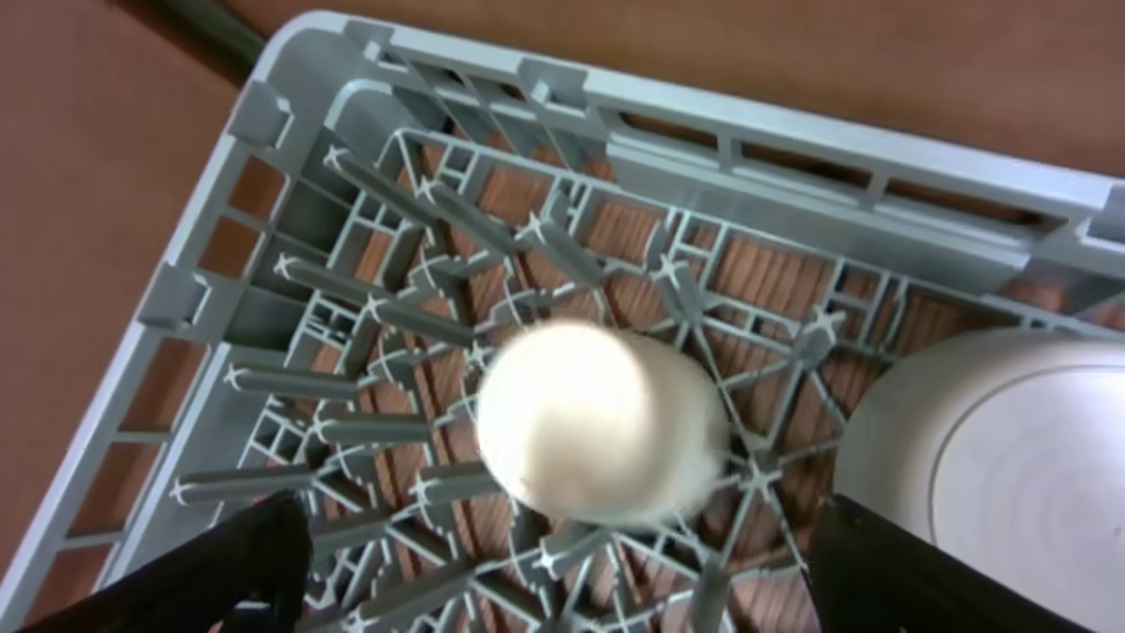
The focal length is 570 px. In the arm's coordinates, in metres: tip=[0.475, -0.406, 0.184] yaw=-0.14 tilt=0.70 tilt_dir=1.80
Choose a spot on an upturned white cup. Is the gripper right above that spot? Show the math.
Upturned white cup: pixel (598, 428)
Spot straight below the gripper: (631, 490)
Gap right in the image ≈ -0.009 m
Gap up in the image ≈ 0.018 m
Image right, in the arm's axes = (cos(yaw), sin(yaw)) = (cos(-0.14), sin(-0.14)) = (0.990, -0.140)
Image up, in the arm's axes = (-sin(yaw), cos(yaw)) = (0.140, 0.990)
Move = gap right * image right + gap up * image up = -0.009 * (0.990, -0.140) + 0.018 * (0.140, 0.990) = (-0.006, 0.019) m
Goal = tip + move = (0.475, -0.406) + (-0.006, 0.019) = (0.469, -0.387) m
Distance to move = sqrt((-0.006)^2 + 0.019^2) = 0.01992 m
Lined up (within 0.02 m)? 0.01992 < 0.02, so yes
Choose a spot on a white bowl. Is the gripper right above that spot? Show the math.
White bowl: pixel (1002, 459)
Spot straight below the gripper: (631, 490)
Gap right in the image ≈ 0.096 m
Gap up in the image ≈ 0.009 m
Image right, in the arm's axes = (cos(yaw), sin(yaw)) = (cos(-0.14), sin(-0.14)) = (0.990, -0.140)
Image up, in the arm's axes = (-sin(yaw), cos(yaw)) = (0.140, 0.990)
Move = gap right * image right + gap up * image up = 0.096 * (0.990, -0.140) + 0.009 * (0.140, 0.990) = (0.096, -0.005) m
Goal = tip + move = (0.475, -0.406) + (0.096, -0.005) = (0.571, -0.411) m
Distance to move = sqrt(0.096^2 + (-0.005)^2) = 0.096 m
Lined up (within 0.02 m)? 0.096 >= 0.02, so no
